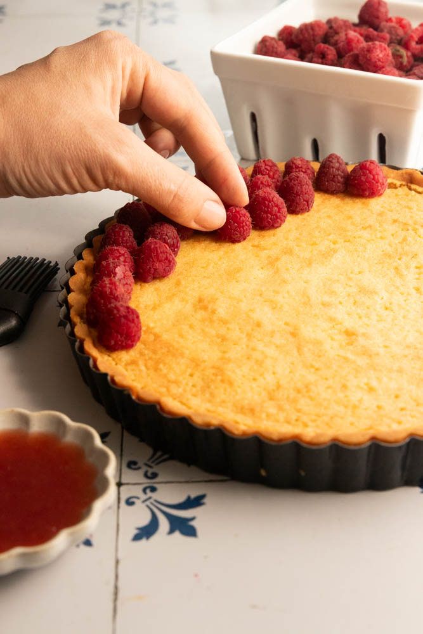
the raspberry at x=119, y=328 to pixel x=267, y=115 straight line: 8.6 in
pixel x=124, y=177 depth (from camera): 18.4 in
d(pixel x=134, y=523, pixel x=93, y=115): 7.2 in
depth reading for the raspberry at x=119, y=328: 17.7 in
